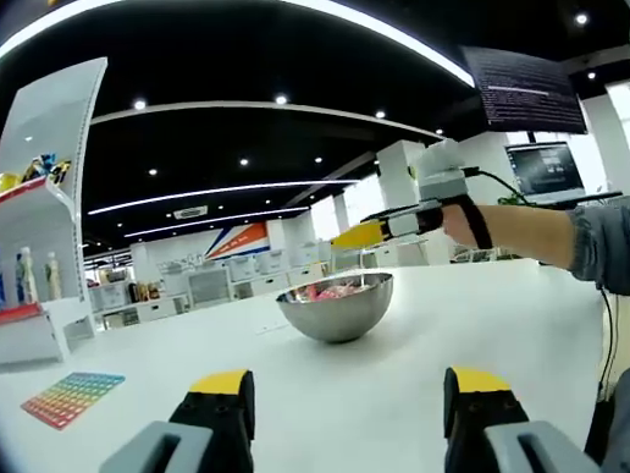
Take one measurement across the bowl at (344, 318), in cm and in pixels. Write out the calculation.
Real size ≈ 15.6 cm
Edge pixels: (286, 317), (388, 302)
Size in pixels = √((388 - 286)² + (317 - 302)²) = 103 px
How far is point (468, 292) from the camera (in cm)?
51.9
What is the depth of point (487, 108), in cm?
70.0
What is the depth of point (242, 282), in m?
2.310
